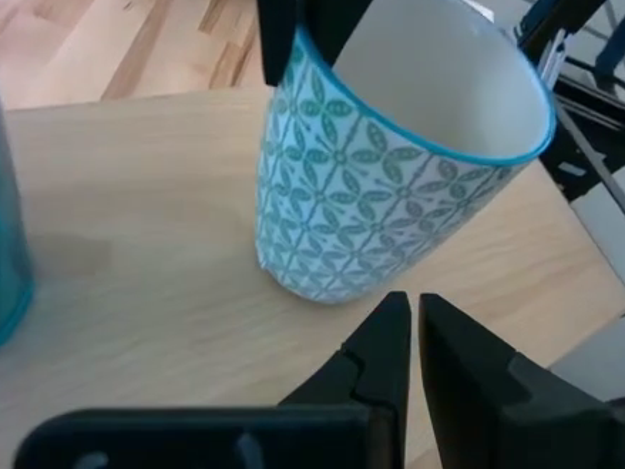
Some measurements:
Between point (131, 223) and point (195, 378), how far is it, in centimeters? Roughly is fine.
7 cm.
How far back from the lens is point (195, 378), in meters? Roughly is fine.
0.17 m.
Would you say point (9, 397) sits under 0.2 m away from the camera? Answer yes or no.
Yes.
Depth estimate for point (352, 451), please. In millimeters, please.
35 mm.
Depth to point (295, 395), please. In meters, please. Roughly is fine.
0.06 m.
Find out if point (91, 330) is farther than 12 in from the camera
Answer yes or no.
No.
